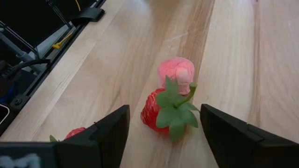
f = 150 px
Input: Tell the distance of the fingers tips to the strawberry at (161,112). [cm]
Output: 1.6
